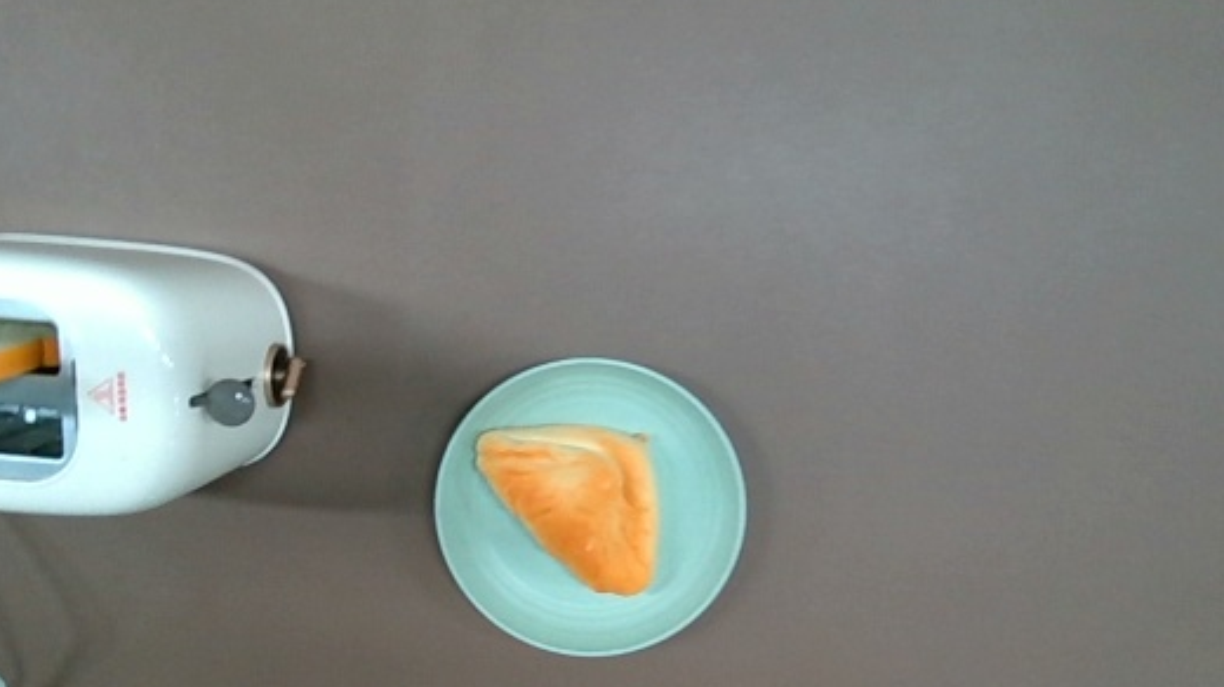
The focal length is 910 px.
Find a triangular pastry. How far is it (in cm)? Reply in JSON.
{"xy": [575, 507], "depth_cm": 55.4}
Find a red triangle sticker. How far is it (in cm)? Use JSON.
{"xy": [107, 394], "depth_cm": 43.1}
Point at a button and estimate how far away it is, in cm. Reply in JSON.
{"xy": [224, 401], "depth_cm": 44.9}
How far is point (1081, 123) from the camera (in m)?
0.54
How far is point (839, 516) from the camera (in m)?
0.60
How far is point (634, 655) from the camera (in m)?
0.63
